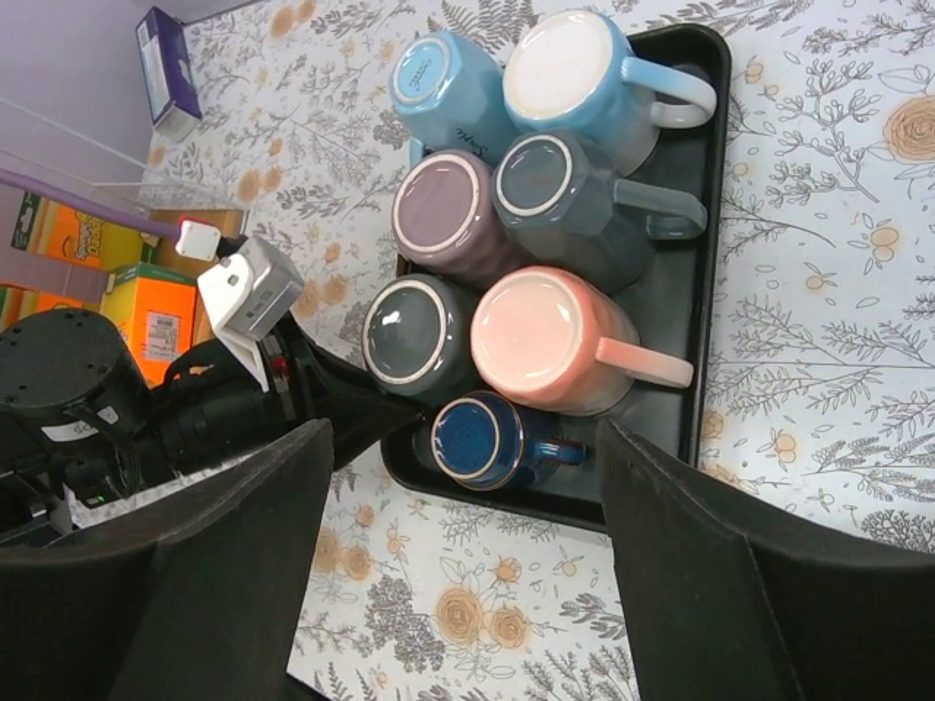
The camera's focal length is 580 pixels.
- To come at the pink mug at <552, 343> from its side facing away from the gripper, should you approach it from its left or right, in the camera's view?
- Right.
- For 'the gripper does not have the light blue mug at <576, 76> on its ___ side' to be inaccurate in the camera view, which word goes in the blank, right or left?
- Right.
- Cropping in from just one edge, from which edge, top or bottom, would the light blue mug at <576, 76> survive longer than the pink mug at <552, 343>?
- Bottom.
